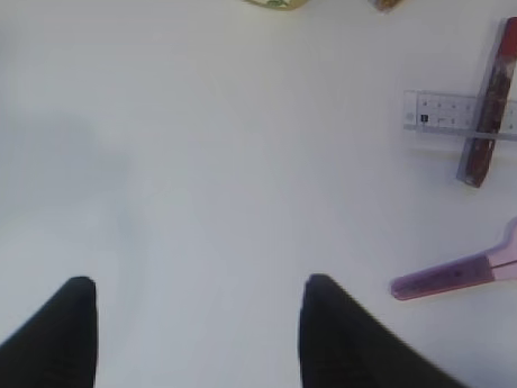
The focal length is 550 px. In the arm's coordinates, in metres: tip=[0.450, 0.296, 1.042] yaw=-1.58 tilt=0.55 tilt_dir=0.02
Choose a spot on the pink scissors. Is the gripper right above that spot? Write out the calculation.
Pink scissors: pixel (481, 262)
Where the gripper would land: (198, 282)
Error right in the image ≈ 0.196 m
Error up in the image ≈ 0.017 m
Image right, in the arm's axes = (cos(yaw), sin(yaw)) = (cos(-1.58), sin(-1.58)) = (-0.009, -1.000)
Image up, in the arm's axes = (-sin(yaw), cos(yaw)) = (1.000, -0.009)
Move = error right · image right + error up · image up = 0.196 · (-0.009, -1.000) + 0.017 · (1.000, -0.009) = (0.015, -0.196) m
New position = tip + move = (0.450, 0.296) + (0.015, -0.196) = (0.465, 0.100) m
Distance to move = √(0.015² + (-0.196)²) = 0.197 m
Lined up (within 0.02 m)? 0.197 ≥ 0.02, so no
